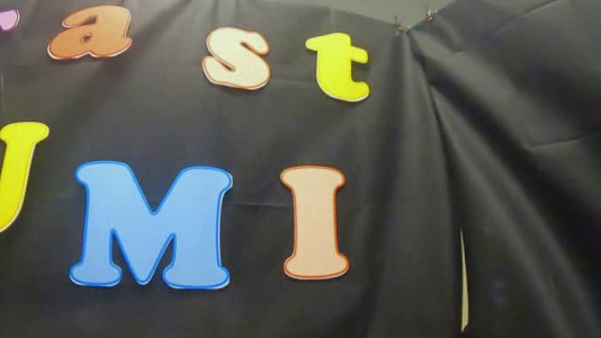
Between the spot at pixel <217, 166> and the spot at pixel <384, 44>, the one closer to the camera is the spot at pixel <217, 166>.
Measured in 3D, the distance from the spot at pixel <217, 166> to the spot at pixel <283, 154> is 16.4 centimeters.
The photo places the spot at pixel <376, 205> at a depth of 91.2 centimeters.
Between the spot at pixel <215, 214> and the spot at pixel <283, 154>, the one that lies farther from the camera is the spot at pixel <283, 154>.
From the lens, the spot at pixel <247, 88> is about 91.0 centimeters away.
